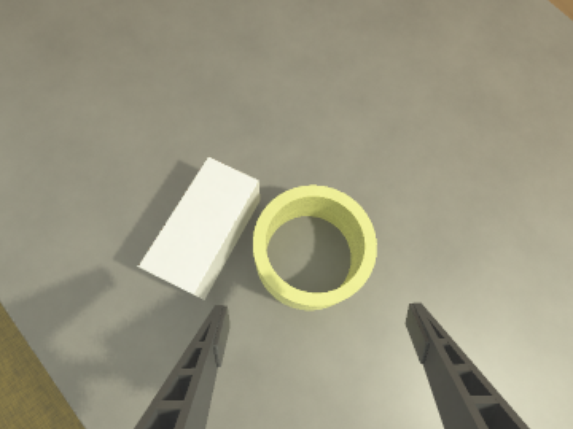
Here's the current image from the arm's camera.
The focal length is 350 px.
- Tell me the distance between the surface at (376, 73) and the box located at (202, 228).
A) 22 inches
B) 5 inches
C) 10 inches
D) 2 inches
- C
- Is the surface at (253, 70) nearer than 9 inches to the camera or not?
A) Yes
B) No
- B
- Distance from the surface at (253, 70) to the surface at (572, 220)?
A) 7 inches
B) 14 inches
C) 4 inches
D) 2 inches
- B
- Range to the box located at (202, 228)?
A) 22 inches
B) 15 inches
C) 10 inches
- C
- Is the surface at (534, 30) further back in the scene than the surface at (245, 121)?
A) No
B) Yes
- B
